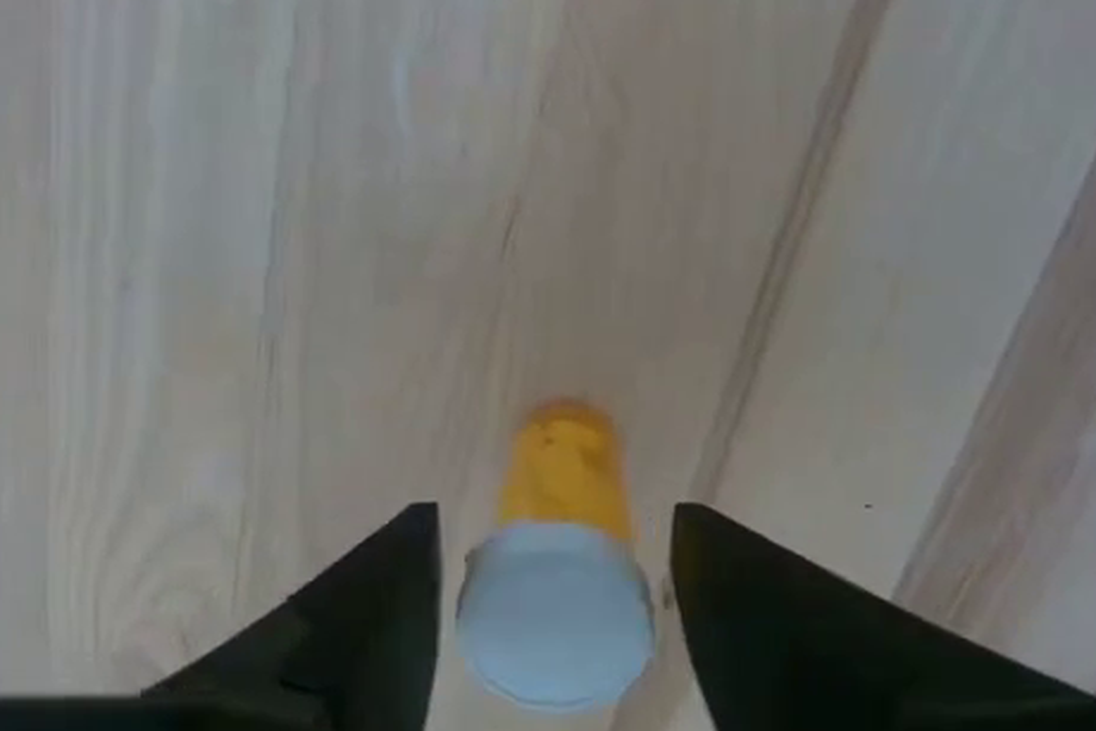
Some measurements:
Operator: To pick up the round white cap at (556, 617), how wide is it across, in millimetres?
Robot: about 26 millimetres
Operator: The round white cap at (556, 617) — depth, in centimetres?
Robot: about 10 centimetres
